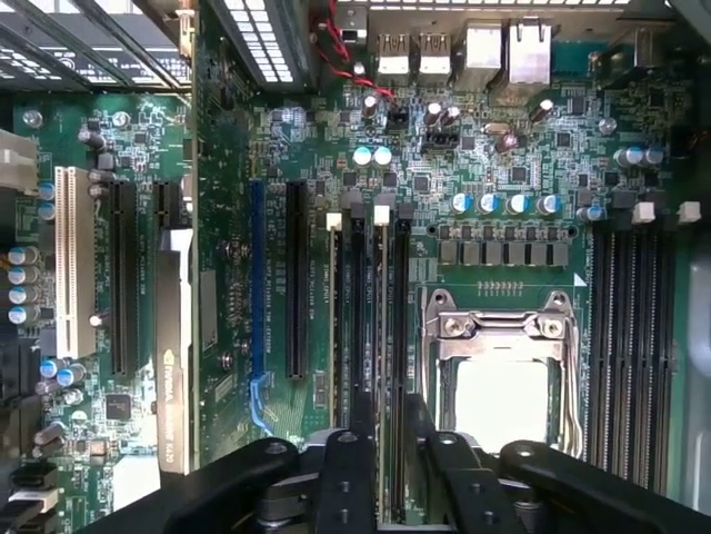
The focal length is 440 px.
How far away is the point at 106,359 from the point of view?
0.685 feet

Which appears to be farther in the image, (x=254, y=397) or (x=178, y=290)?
(x=254, y=397)

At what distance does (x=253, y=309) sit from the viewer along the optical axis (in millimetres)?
202

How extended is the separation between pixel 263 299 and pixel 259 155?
68mm

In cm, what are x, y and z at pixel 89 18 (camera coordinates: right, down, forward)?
(-8.9, -8.5, 14.5)

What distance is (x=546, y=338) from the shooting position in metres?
0.203

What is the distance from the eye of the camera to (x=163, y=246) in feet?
0.461

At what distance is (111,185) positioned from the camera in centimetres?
19.8

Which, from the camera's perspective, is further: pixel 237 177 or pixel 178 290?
pixel 237 177

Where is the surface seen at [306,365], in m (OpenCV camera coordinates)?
(-0.023, 0.044, 0.207)

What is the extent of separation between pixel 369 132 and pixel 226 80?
7.1 cm

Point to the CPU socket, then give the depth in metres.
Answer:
(503,366), 0.202 metres

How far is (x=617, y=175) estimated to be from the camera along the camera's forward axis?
0.204 metres

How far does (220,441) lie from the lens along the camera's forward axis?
0.160 m

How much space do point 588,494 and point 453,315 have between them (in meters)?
0.120

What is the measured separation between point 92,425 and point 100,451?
13mm

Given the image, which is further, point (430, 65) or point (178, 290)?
point (430, 65)

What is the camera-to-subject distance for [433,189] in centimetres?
20.5
